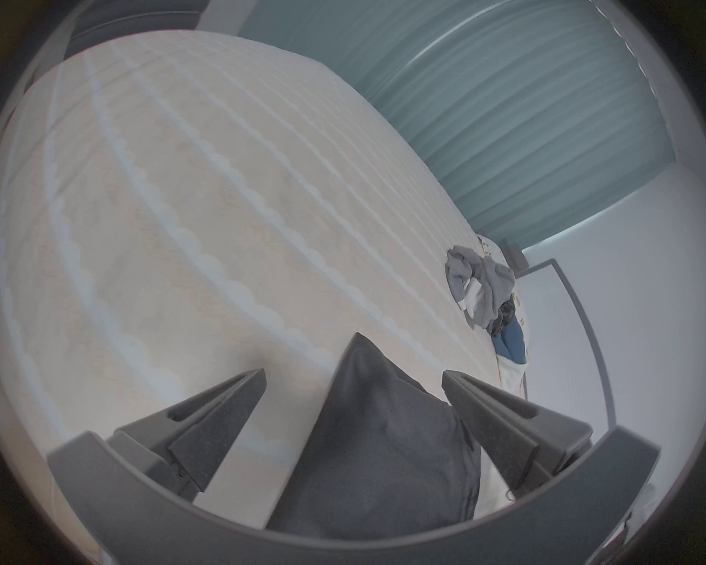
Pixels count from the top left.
The surface at [432, 128] lies at roughly 41 in from the camera.
Along the camera's viewing axis, the surface at [259, 420] is 4 in out.
The surface at [432, 128] and the surface at [379, 429] are 63 in apart.
Along the camera's viewing axis, the surface at [443, 151] is 44 in out.
The picture puts the surface at [352, 125] at a depth of 17 in.
Measured in 3D, the distance from the surface at [259, 420] to the surface at [443, 151] is 63 in.
